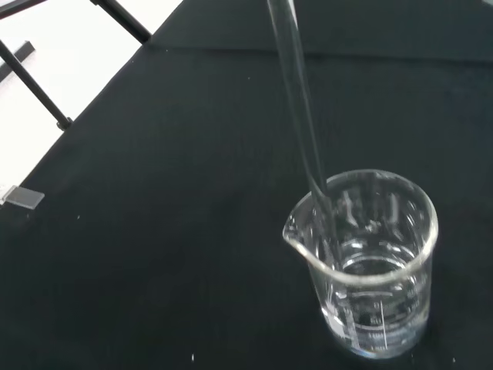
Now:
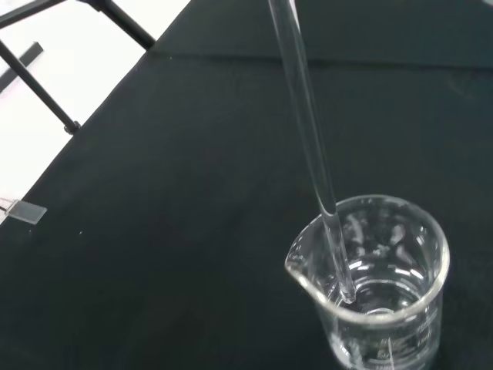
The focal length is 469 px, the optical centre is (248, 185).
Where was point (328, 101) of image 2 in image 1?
[322, 92]
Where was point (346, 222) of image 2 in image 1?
[339, 197]
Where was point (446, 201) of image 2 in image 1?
[434, 185]
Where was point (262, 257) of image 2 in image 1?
[257, 238]
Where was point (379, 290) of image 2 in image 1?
[371, 267]
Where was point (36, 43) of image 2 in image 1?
[28, 42]
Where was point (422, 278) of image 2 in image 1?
[412, 253]
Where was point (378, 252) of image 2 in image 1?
[370, 228]
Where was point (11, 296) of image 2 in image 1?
[9, 278]
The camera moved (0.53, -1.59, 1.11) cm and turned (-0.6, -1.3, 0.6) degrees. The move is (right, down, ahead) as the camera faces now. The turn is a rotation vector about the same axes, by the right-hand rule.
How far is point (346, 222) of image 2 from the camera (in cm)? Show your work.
Same point in image 1: (339, 197)
Lens distortion: small
Without the rotation = (339, 197) rotated by (0.6, 1.3, -0.6) degrees = (350, 191)
Parallax in y = 191 - 222 = -31 px
Pixels from centre = 191 - 185 = 6 px
Depth = (focal length * move down - pixels from centre * move ahead) / parallax = (469 * (-1.59) - 6 * 1.11) / (-31) = (-745.71 - 6.66) / (-31) = -752.37 / (-31) = 24.3 cm
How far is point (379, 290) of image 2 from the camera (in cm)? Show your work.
Same point in image 1: (371, 267)
Lens distortion: small
Without the rotation = (371, 267) rotated by (0.6, 1.3, -0.6) degrees = (383, 261)
Parallax in y = 261 - 290 = -29 px
Pixels from centre = 261 - 185 = 76 px
Depth = (focal length * move down - pixels from centre * move ahead) / parallax = (469 * (-1.59) - 76 * 1.11) / (-29) = (-745.71 - 84.36) / (-29) = -830.07 / (-29) = 28.6 cm
